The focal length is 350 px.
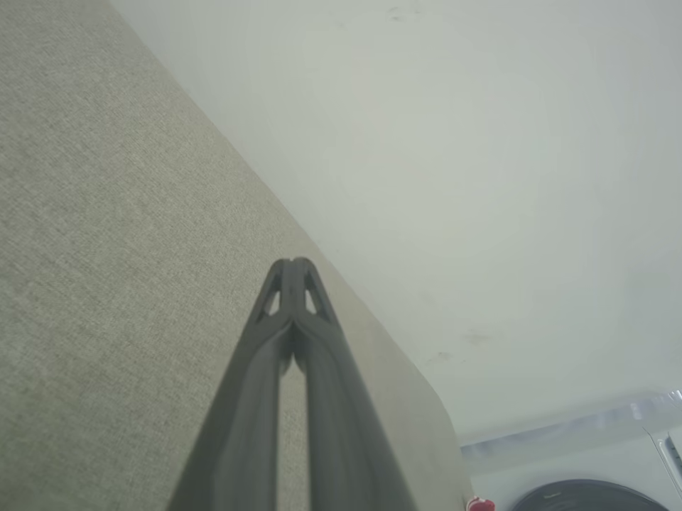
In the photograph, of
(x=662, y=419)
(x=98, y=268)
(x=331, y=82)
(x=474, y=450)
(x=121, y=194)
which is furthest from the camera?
(x=474, y=450)

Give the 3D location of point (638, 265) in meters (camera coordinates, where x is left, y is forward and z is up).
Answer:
(-0.630, 0.779, -0.021)

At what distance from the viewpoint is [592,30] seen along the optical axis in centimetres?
51.6

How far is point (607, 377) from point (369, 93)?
998mm

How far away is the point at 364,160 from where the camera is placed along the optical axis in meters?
0.607

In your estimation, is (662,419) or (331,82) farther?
(662,419)

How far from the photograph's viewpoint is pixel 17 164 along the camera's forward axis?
154 mm

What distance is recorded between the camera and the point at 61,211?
0.166 metres

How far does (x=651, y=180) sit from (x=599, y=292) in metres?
0.269

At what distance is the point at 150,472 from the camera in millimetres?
156

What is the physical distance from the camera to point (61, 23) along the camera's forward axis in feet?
0.750

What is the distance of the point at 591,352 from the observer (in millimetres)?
936

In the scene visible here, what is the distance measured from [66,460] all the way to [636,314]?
1.085 meters

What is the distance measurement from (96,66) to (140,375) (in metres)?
0.236

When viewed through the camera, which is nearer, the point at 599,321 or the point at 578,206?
the point at 578,206

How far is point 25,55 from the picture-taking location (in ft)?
0.611

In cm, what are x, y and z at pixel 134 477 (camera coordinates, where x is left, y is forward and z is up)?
(9.3, 14.9, -10.1)

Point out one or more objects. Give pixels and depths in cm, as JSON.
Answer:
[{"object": "white appliance", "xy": [618, 461], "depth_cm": 95.7}]
